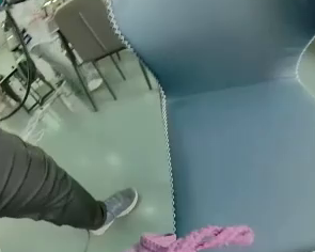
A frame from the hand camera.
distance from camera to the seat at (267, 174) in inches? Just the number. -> 9.1
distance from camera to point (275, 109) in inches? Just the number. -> 12.6
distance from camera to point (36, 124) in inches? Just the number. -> 73.7
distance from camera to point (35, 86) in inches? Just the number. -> 128.4
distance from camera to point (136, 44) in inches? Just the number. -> 12.6
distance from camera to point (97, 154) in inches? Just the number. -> 40.6
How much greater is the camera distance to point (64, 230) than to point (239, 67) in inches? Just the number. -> 11.5
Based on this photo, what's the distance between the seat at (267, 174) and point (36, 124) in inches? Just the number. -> 95.6
